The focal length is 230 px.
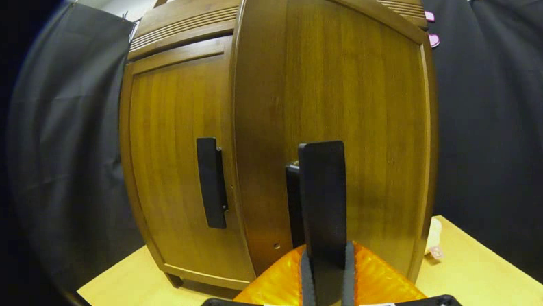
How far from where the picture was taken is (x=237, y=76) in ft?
0.45

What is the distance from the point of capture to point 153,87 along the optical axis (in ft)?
1.15

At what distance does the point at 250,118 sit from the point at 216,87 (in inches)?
8.25

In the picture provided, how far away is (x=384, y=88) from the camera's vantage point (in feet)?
0.71

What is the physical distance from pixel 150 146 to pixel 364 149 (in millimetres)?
359

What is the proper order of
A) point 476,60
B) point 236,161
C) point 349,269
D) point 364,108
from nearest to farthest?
1. point 349,269
2. point 236,161
3. point 364,108
4. point 476,60

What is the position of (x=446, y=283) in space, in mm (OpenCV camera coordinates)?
(422, 403, 324)

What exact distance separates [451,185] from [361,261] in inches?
37.96

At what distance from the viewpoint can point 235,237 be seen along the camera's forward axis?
0.35 metres

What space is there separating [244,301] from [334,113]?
7.19 inches

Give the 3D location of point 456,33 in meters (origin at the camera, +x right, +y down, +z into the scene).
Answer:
(0.843, -0.690, 0.605)

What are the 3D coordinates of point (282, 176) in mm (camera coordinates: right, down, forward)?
(8, 20, 160)

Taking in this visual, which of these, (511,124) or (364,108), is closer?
(364,108)

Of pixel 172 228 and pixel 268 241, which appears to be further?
pixel 172 228

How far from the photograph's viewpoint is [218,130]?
327mm

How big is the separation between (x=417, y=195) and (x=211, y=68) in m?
0.39

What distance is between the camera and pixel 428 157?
25.5 centimetres

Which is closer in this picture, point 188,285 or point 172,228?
point 172,228

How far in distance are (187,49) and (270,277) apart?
0.39 metres

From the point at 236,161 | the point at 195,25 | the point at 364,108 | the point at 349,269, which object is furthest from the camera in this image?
the point at 195,25

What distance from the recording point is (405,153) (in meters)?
0.24

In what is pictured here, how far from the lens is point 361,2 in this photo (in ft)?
0.59

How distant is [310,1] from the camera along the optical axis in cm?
16.4
